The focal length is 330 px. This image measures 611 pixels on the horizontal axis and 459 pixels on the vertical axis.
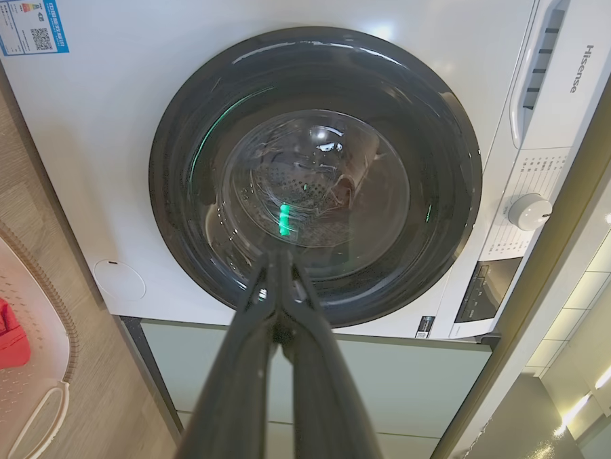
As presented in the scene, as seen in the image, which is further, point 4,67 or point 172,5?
point 4,67

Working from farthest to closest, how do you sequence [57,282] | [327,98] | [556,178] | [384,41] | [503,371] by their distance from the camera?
[503,371] → [57,282] → [556,178] → [327,98] → [384,41]

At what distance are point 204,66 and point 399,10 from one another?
0.23 meters

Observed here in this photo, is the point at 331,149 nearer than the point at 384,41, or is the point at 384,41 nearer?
the point at 384,41

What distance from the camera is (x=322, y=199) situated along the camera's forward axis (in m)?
0.52

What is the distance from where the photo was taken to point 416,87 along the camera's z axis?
1.219ft

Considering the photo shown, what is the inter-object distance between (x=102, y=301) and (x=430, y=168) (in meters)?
0.73

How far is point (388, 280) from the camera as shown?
558mm

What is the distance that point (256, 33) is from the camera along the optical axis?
38.4 centimetres

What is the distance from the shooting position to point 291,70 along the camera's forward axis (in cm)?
38.7

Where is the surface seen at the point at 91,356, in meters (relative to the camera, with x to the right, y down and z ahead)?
(-0.472, 0.282, 0.709)

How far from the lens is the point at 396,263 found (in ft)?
1.78

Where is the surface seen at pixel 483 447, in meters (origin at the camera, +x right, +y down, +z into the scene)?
(0.578, 0.707, 1.104)

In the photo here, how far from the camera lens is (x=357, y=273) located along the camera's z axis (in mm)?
573

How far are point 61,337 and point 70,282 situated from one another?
23.3 centimetres

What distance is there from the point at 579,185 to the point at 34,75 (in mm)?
789

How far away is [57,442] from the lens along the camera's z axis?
2.021 ft

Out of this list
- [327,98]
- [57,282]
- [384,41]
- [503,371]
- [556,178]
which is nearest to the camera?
[384,41]

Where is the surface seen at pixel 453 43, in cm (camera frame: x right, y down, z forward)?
(16.8, -21.2, 37.4)

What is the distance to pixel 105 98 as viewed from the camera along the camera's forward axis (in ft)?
1.46

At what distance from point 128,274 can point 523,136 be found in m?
0.69

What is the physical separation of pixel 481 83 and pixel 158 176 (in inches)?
17.34

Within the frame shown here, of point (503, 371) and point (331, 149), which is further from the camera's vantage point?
point (503, 371)
